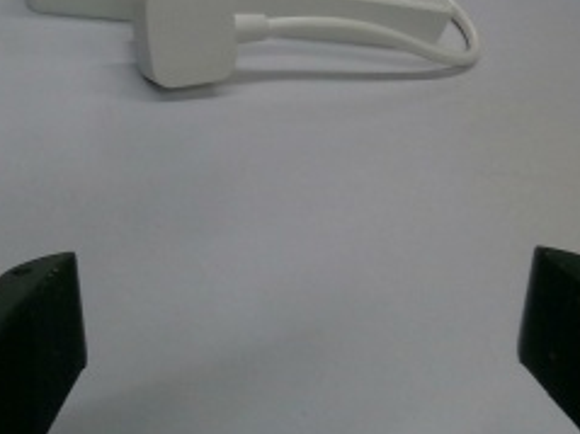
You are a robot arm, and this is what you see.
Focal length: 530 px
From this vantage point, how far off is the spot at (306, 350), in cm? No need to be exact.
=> I'd say 15 cm.
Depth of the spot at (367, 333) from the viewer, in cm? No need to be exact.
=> 16 cm, roughly.
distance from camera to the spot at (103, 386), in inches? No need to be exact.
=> 5 in from the camera.
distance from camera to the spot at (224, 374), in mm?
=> Around 136 mm.
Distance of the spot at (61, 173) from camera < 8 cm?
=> no
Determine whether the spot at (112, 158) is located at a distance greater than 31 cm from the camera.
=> no
